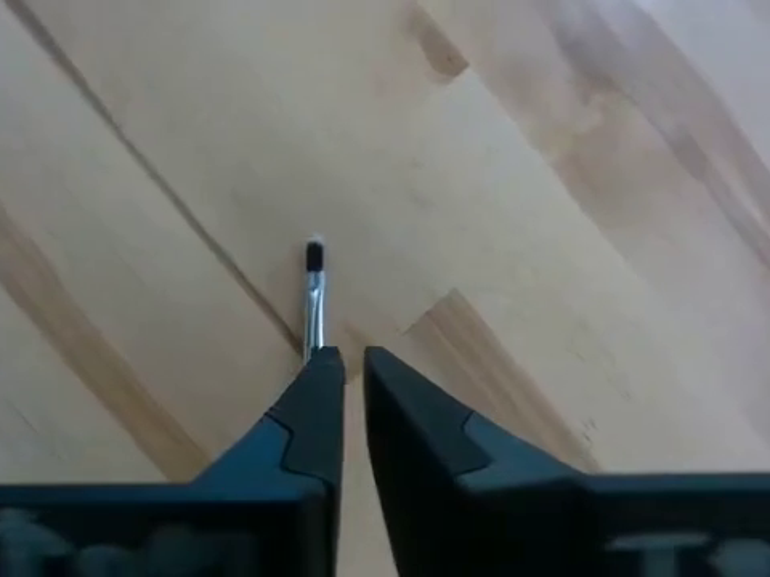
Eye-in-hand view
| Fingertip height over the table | 2.3 centimetres. |
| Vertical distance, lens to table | 13.0 centimetres. |
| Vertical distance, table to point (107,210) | 0.0 centimetres. |
